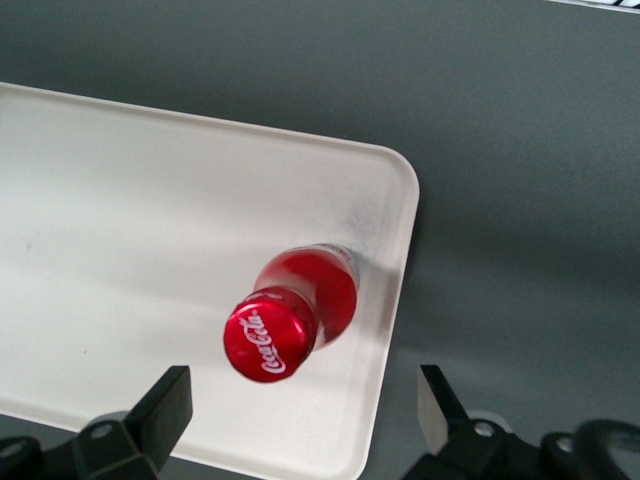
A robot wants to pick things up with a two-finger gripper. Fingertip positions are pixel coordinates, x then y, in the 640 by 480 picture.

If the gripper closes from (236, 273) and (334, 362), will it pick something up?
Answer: Yes

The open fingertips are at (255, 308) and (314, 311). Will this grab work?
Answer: No

